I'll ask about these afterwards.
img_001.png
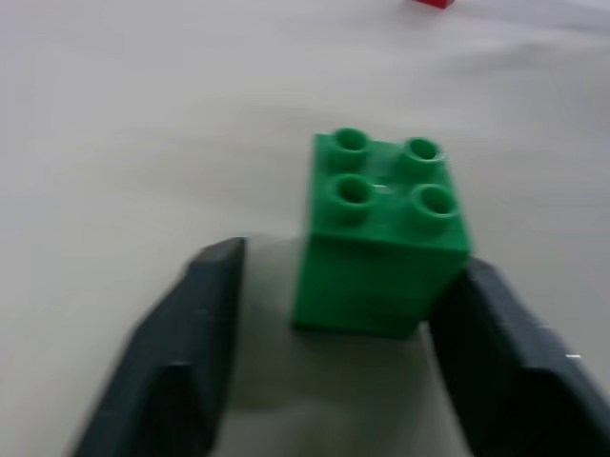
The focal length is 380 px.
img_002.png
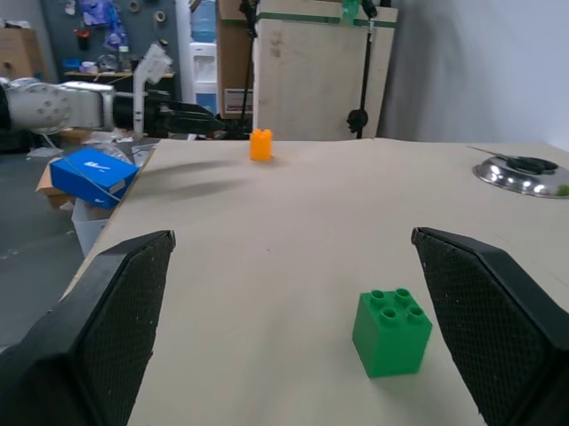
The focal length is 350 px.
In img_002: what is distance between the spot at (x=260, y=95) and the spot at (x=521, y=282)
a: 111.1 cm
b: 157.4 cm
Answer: a: 111.1 cm
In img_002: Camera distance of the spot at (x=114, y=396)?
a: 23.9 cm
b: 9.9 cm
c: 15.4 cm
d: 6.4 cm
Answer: d: 6.4 cm
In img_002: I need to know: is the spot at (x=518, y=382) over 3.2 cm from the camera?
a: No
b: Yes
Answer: b: Yes
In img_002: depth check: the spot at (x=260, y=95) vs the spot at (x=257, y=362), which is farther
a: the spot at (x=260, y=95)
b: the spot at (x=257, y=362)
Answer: a: the spot at (x=260, y=95)
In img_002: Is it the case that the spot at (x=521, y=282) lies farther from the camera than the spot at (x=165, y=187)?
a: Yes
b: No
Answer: b: No
